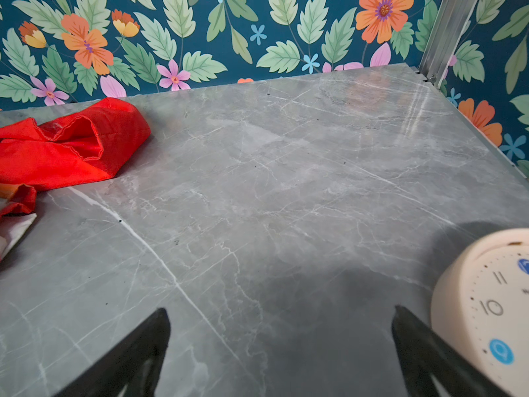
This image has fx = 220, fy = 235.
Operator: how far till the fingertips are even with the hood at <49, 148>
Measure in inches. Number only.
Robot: 6.9
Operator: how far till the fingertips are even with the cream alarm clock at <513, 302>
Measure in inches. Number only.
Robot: 1.1
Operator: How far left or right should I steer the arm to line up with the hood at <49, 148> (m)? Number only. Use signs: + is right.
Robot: -0.246
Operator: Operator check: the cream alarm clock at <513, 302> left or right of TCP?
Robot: right
